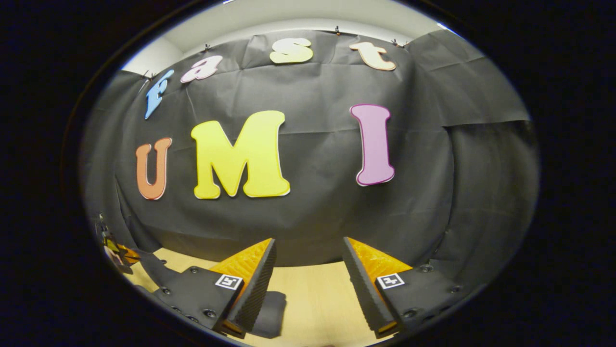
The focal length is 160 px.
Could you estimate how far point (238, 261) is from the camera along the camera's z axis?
0.090 m

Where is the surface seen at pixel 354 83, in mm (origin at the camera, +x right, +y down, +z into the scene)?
(188, -440, 500)

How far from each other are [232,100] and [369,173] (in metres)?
0.578

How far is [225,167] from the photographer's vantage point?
1.479 ft

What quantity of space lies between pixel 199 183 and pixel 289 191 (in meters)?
0.329

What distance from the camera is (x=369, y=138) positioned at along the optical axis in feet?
1.515

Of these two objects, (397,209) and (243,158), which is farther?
(397,209)

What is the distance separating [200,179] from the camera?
447 mm

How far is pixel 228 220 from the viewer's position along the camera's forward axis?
0.456 metres

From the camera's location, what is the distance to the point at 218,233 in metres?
0.458

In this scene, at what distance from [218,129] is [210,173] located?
17.4cm

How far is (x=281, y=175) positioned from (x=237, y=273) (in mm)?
399

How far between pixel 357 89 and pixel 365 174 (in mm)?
386

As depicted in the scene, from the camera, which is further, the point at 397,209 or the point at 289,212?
the point at 397,209

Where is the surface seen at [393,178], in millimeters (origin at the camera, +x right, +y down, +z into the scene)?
(311, 1, 506)

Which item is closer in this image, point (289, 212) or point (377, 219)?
point (289, 212)

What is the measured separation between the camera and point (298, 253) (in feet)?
1.669

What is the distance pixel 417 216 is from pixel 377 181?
0.300 metres

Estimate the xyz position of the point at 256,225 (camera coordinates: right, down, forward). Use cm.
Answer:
(-17.2, 17.6, 46.3)

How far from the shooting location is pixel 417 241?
51.8cm

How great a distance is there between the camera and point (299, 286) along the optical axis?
1.341ft
